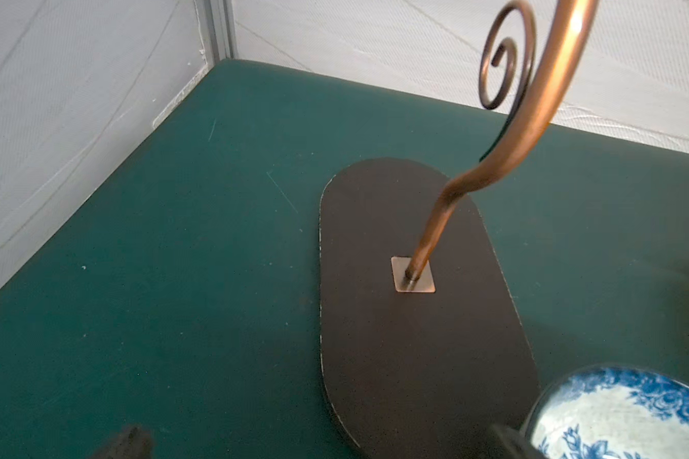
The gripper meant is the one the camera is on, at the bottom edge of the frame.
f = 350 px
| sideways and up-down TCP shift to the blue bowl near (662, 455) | right: 0.15 m, down: 0.06 m |
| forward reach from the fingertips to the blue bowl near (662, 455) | 0.04 m |
